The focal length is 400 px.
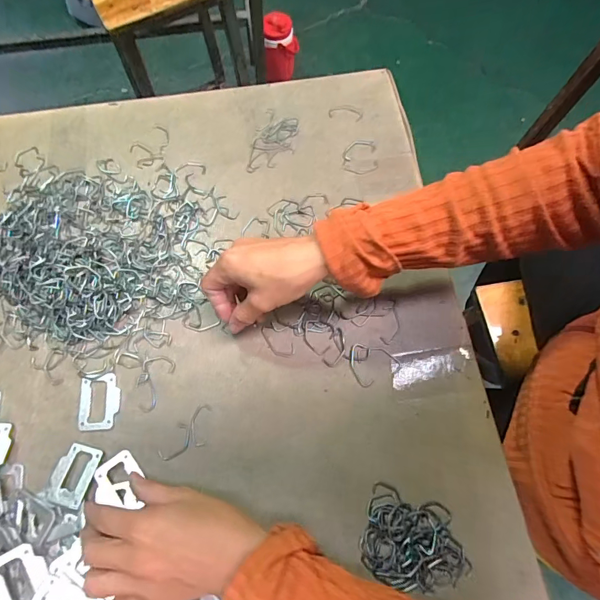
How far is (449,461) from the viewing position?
378 mm

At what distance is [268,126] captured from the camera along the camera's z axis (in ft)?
1.582

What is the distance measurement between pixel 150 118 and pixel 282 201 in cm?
20.4

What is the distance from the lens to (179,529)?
0.283 meters

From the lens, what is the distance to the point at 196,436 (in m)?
0.377

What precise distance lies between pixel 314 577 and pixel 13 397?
32.2 centimetres

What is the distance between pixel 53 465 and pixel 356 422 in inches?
11.20

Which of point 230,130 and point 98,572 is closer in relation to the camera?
point 98,572

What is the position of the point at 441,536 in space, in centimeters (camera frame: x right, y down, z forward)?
(12.2, 20.4, 35.7)

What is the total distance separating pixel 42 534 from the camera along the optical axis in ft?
1.117

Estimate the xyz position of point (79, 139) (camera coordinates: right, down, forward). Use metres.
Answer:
(-0.271, -0.198, 0.471)

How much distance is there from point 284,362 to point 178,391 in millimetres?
107

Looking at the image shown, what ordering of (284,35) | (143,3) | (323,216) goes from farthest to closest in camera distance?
1. (284,35)
2. (143,3)
3. (323,216)

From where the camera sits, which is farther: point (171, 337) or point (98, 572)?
point (171, 337)

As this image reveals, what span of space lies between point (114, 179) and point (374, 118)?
12.83 inches

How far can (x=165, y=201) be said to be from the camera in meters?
0.447

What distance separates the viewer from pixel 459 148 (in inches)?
63.25

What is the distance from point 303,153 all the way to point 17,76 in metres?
1.700

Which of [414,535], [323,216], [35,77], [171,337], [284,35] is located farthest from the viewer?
[35,77]

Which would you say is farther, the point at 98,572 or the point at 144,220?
the point at 144,220

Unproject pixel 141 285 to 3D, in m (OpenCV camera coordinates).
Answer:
(-0.167, -0.017, 0.413)

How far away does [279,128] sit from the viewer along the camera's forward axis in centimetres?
47.9

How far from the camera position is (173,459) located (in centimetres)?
37.0
